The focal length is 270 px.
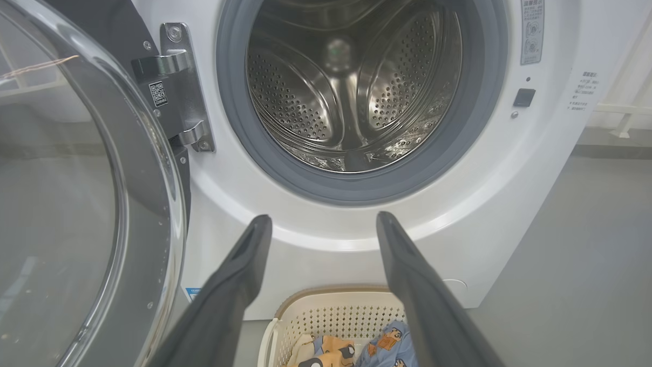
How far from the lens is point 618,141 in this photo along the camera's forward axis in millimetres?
1119

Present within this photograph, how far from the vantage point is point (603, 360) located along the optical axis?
485 millimetres

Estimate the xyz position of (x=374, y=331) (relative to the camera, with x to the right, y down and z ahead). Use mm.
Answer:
(90, 277, 514)

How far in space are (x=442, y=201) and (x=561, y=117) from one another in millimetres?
178

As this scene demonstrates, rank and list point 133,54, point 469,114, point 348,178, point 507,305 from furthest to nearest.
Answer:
point 507,305, point 348,178, point 469,114, point 133,54

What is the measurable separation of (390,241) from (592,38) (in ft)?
1.14

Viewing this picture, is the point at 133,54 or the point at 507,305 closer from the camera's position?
the point at 133,54

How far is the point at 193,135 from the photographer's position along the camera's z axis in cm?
29.0

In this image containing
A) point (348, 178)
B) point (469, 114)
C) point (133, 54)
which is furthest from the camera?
point (348, 178)

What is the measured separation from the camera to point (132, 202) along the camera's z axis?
8.10 inches

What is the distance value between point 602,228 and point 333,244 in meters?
0.91

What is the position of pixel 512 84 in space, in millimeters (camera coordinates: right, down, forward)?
(215, -114, 300)

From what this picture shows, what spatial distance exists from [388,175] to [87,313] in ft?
1.17

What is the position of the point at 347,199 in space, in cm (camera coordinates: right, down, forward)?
(3.0, 2.3, 39.7)

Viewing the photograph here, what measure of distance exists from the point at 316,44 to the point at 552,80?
16.92 inches

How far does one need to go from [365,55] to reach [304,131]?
22.6cm

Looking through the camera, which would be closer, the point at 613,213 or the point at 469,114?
the point at 469,114

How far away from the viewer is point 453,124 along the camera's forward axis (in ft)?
1.14

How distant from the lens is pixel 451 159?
14.09 inches

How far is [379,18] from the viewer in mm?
528

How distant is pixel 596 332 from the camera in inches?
20.87

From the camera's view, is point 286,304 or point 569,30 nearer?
point 569,30

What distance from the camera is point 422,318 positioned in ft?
0.23
